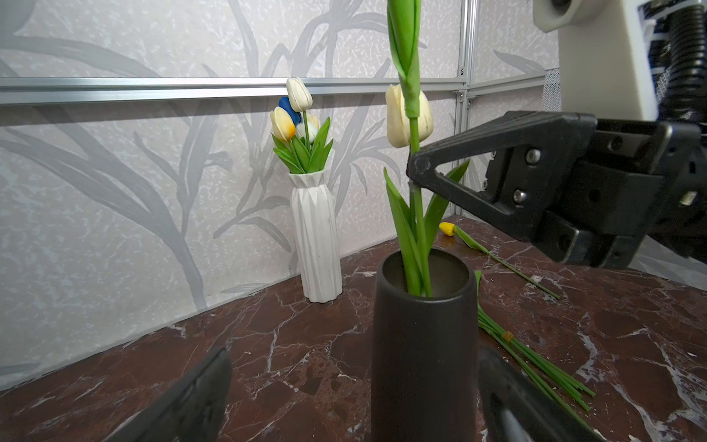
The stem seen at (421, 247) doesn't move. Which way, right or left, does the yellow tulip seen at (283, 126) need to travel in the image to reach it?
right
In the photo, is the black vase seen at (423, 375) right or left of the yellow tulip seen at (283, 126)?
right
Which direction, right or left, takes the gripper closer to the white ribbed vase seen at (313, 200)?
left
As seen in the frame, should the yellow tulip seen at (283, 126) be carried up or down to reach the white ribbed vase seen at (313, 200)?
down
